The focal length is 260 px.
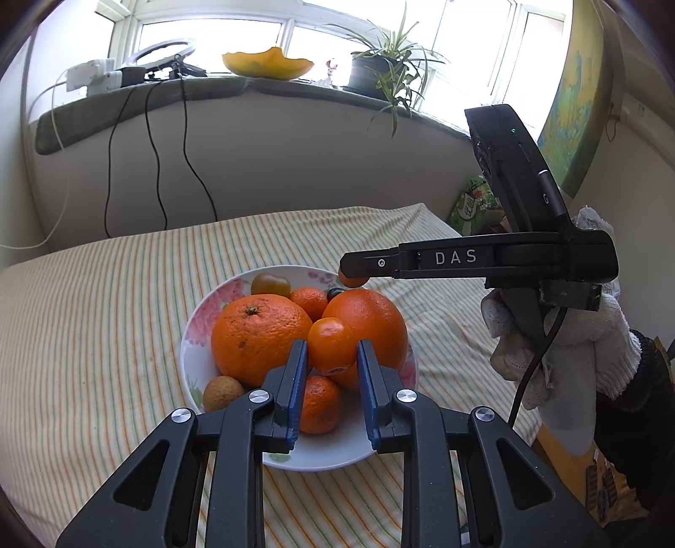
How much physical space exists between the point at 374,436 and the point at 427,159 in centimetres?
71.4

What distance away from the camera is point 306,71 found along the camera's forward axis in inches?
15.31

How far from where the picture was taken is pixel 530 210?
0.316 ft

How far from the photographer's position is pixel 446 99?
4.260ft

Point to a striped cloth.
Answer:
[85,337]

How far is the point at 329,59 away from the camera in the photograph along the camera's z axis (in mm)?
874

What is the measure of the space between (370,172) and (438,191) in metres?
0.284

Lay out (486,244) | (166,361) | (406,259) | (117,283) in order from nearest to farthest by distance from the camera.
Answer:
(486,244)
(406,259)
(166,361)
(117,283)

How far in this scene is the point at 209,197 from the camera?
0.442m

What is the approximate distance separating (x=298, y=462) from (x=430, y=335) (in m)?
0.187

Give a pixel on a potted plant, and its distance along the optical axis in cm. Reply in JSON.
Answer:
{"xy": [379, 75], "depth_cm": 36.9}

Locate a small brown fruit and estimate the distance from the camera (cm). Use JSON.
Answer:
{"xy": [220, 392], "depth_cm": 12.6}

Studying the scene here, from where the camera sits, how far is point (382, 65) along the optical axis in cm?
36.7

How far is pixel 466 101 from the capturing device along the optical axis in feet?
4.418

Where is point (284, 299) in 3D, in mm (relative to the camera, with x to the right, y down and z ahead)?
(-33, 13, 175)

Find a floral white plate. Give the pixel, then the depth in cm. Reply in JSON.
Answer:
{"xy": [337, 458], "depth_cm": 12.6}

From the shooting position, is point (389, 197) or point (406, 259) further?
point (389, 197)

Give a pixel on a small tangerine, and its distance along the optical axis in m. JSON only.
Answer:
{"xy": [330, 345], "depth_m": 0.113}

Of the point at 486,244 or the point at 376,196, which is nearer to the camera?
the point at 486,244

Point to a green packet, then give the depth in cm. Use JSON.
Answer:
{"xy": [475, 206], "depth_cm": 73.7}

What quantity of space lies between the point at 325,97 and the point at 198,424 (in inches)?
20.52

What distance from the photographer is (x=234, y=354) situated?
0.141 metres

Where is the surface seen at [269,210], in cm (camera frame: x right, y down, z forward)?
(-13.4, -14.9, 52.7)
